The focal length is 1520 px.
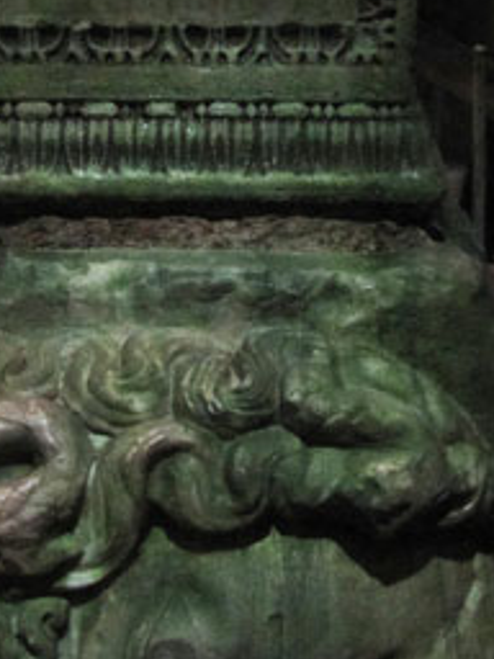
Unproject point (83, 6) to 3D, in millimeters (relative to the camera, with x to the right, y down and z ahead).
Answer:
(-240, -473, 2192)

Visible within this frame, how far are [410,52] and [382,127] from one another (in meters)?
0.12

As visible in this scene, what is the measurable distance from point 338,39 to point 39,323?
1.97 ft

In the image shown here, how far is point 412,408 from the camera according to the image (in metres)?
2.10

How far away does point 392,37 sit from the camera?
2.20 meters

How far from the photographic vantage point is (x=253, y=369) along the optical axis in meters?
2.07

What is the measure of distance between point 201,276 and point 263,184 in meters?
0.17

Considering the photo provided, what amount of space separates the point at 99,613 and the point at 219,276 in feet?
1.63

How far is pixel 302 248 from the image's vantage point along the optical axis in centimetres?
225

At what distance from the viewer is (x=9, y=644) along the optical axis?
6.69ft

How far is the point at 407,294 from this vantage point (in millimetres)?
2185

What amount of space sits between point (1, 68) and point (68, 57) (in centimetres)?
10

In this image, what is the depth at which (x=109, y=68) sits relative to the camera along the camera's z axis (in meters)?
2.21

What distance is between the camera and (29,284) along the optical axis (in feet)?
7.23

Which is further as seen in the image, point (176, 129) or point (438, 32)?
point (438, 32)

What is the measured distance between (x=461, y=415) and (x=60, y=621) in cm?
62

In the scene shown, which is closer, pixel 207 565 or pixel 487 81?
pixel 207 565

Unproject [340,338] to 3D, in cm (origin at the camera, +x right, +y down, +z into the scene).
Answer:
(13, 1, 217)

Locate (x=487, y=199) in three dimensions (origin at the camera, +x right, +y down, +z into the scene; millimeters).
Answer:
(743, -402, 4700)

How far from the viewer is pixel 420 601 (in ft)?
7.00
